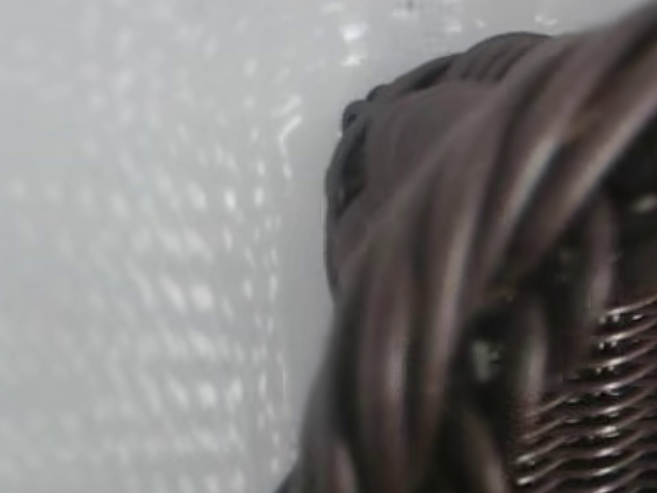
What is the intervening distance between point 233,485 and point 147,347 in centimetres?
4.1

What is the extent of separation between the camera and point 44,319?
7.28 inches

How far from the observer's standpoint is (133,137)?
0.591ft

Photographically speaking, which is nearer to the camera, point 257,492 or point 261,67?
point 261,67

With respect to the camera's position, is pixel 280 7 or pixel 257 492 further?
pixel 257 492

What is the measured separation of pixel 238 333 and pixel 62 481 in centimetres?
4.8

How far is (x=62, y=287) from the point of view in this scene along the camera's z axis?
184mm

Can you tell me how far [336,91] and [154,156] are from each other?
39 millimetres

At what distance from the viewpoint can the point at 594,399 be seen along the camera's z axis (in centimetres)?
21.0

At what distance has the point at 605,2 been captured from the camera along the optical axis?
20.2cm

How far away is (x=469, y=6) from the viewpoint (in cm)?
19.3

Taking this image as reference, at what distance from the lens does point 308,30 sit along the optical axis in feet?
0.606

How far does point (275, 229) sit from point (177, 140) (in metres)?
0.028

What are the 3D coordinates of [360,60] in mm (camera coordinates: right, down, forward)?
(7, -39, 190)

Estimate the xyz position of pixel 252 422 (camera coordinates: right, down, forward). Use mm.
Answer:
(-17, 40, 206)

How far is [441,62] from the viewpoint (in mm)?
192

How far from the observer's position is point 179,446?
0.662 ft

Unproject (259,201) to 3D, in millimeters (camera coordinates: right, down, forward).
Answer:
(-14, -9, 192)

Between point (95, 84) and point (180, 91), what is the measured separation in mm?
16

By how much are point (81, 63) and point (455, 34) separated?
0.250ft

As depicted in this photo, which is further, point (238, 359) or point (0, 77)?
point (238, 359)
